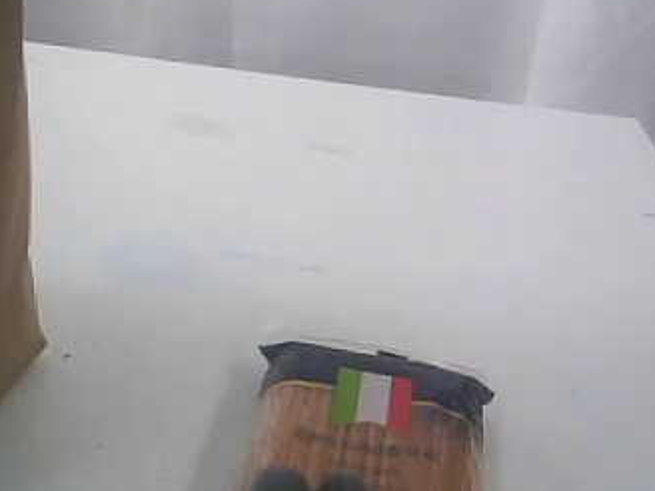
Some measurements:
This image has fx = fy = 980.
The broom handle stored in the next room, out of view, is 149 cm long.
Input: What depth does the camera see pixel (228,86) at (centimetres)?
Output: 68.2
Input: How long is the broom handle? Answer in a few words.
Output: 149 cm
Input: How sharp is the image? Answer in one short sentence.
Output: The image is rather soft and blurry, so small printed text is hard to read.
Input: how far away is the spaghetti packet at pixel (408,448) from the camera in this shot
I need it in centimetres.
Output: 33.5
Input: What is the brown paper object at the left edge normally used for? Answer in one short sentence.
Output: It looks like a paper bag, which is normally used for carrying things such as shopping.
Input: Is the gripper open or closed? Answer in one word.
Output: Closed
